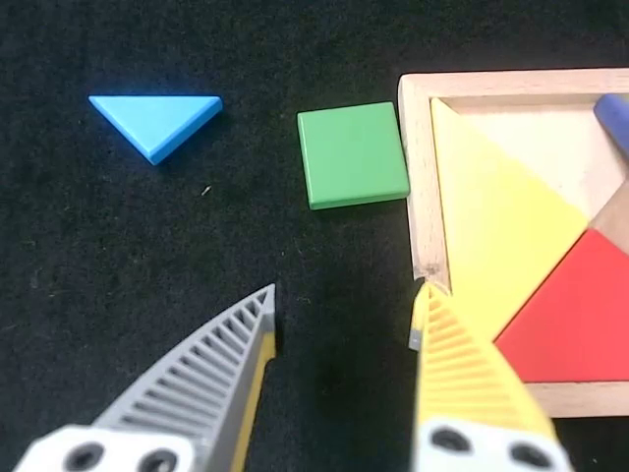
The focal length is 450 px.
If I'm looking through this camera, how far away is the spot at 426,305? Measure in metres. Answer in JSON. -> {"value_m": 0.119}
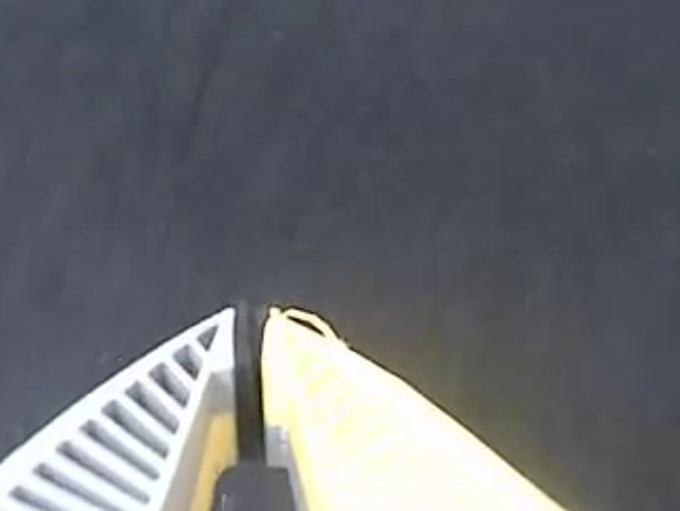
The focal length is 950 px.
If I'm looking through this camera, how far away is the spot at 178,128? Measure in metres. Answer in JSON. -> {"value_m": 0.201}
